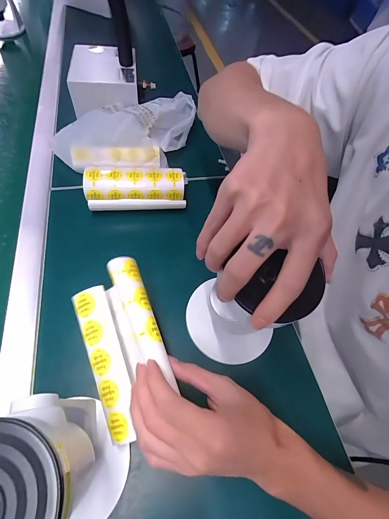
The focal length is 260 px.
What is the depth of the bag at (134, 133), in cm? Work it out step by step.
Opposite edges: (52, 149), (194, 120)
Physical span ≈ 28.8 cm
Span in pixels = √((194 − 52)² + (149 − 120)²) = 145 px
Depth = focal length × physical span ÷ span in pixels = 260 × 28.8 ÷ 145 = 51.6 cm
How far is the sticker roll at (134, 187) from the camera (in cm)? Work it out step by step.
Opposite edges: (82, 189), (185, 189)
Physical span ≈ 17.8 cm
Span in pixels = 185 − 82 = 103 px
Depth = focal length × physical span ÷ span in pixels = 260 × 17.8 ÷ 103 = 44.9 cm
